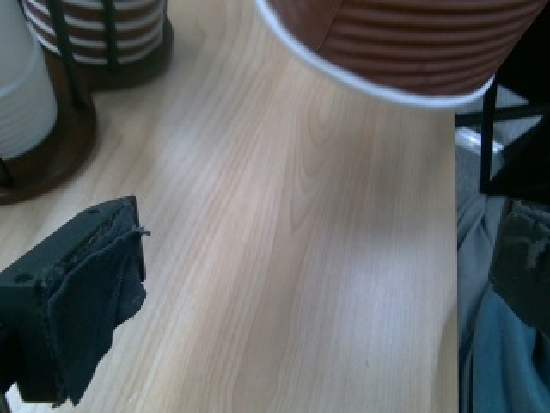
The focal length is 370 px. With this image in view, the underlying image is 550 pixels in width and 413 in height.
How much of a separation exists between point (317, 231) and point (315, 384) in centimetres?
9.5

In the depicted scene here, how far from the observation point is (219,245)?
9.06 inches

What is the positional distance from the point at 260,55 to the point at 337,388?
0.263m

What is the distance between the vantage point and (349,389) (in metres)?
0.211

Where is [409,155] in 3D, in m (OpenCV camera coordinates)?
(0.115, -0.043, 0.317)

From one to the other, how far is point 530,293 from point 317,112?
0.834 ft

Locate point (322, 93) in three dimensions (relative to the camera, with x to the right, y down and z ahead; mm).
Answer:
(41, -97, 322)

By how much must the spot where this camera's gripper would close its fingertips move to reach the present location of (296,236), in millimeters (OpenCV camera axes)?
(3, 18, 137)

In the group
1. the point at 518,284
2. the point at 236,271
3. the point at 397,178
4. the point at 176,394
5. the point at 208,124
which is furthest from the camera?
the point at 397,178

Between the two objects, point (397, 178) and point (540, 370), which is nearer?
point (540, 370)

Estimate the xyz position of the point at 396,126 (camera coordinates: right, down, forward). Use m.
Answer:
(0.108, -0.071, 0.330)

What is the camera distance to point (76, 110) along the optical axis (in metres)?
0.232

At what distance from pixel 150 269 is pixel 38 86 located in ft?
0.372

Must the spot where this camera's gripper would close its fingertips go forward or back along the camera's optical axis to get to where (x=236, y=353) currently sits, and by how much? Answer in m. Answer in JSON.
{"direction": "forward", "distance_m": 0.092}

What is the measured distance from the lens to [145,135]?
252 mm

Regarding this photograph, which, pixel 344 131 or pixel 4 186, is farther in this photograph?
pixel 344 131

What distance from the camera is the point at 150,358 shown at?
0.190 meters

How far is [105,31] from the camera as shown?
0.227 m

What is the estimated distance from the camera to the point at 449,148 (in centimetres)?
33.7

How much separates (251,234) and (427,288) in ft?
0.421

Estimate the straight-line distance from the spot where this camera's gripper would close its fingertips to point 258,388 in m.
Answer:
0.130

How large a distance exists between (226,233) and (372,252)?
103mm

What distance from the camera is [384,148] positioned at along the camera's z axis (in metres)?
0.312

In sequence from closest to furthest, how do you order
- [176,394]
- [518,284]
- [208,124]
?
1. [518,284]
2. [176,394]
3. [208,124]

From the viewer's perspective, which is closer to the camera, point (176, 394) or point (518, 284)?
point (518, 284)

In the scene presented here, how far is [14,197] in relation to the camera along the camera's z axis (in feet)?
0.665

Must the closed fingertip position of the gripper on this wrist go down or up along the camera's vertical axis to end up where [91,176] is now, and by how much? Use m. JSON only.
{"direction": "up", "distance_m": 0.020}
